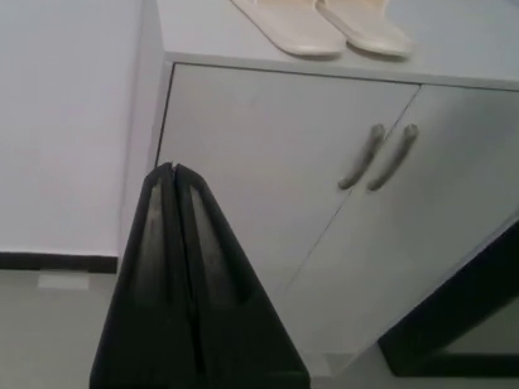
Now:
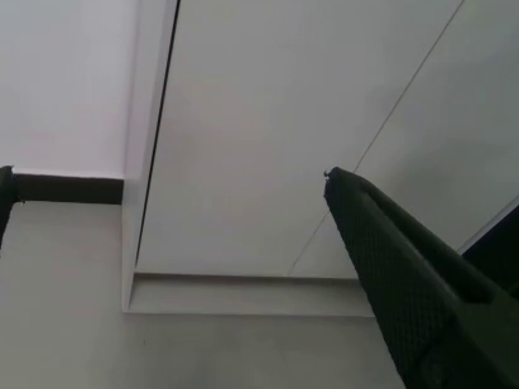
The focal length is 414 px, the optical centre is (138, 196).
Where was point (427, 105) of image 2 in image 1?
[329, 263]
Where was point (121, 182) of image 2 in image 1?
[115, 258]
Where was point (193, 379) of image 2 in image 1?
out of view
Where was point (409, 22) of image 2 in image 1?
[308, 227]
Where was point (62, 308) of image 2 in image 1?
[67, 368]
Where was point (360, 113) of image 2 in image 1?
[282, 268]
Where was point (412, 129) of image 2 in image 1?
[321, 275]
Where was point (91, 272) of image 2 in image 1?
[90, 335]
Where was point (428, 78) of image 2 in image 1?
[327, 251]
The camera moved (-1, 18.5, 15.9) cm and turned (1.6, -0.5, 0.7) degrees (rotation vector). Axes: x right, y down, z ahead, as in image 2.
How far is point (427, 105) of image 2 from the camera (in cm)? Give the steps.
Same point in image 1: (329, 263)
Lens distortion: too large to triangulate
Estimated depth ≈ 37.6 cm
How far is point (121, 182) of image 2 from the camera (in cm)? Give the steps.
Same point in image 1: (115, 258)
Lens distortion: small
With the camera's turn undone = (115, 258) rotated by (-1.6, 0.5, -0.7) degrees = (119, 270)
Parallax in y = 270 - 182 = 88 px
Pixels from centre = 270 - 196 = 74 px
Depth = (focal length * move down - pixels from centre * move ahead) / parallax = (414 * 18.5 - 74 * 15.9) / 88 = (7659 - 1176.6) / 88 = 6482.4 / 88 = 73.7 cm
